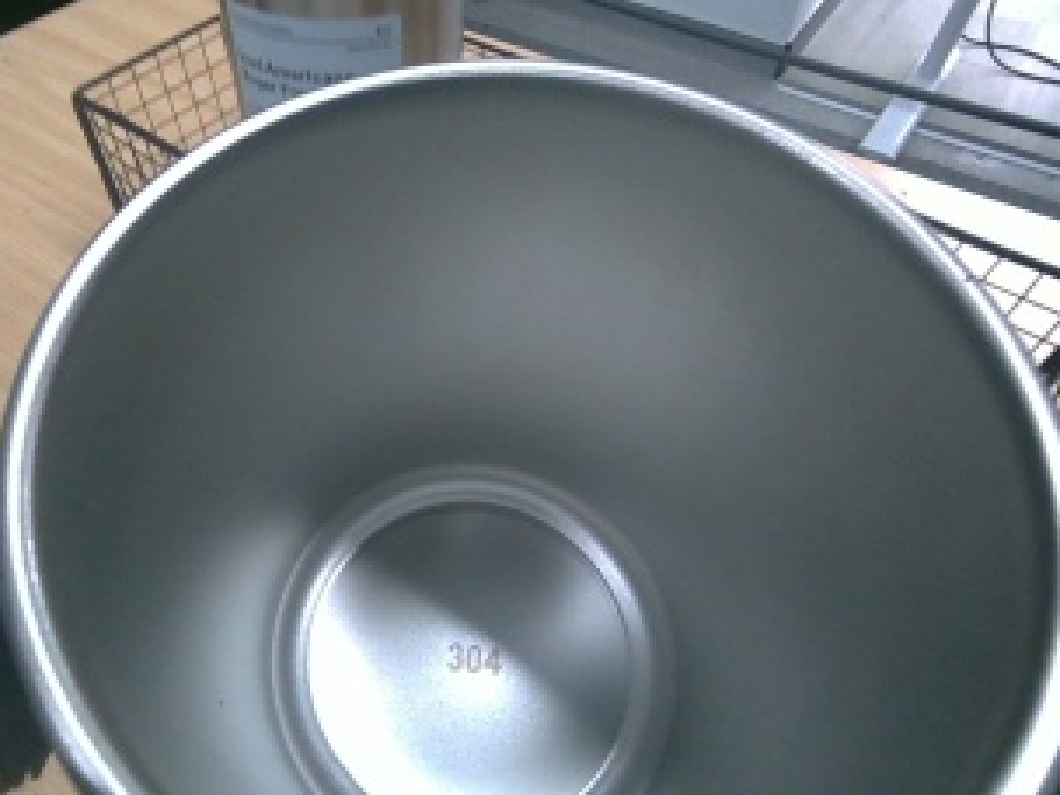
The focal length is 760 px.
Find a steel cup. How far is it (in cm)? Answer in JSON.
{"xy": [535, 465], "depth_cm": 12.6}
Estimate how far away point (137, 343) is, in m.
0.08
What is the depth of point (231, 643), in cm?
9.7
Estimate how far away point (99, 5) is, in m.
0.55
